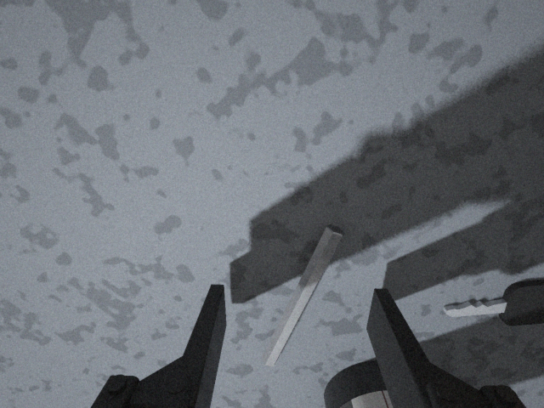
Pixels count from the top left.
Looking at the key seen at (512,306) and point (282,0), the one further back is the key seen at (512,306).
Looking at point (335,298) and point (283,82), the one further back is point (335,298).
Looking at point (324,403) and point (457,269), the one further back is point (324,403).
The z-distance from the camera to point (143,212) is 111mm.
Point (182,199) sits 109mm from the camera.
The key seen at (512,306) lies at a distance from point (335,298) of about 75mm.
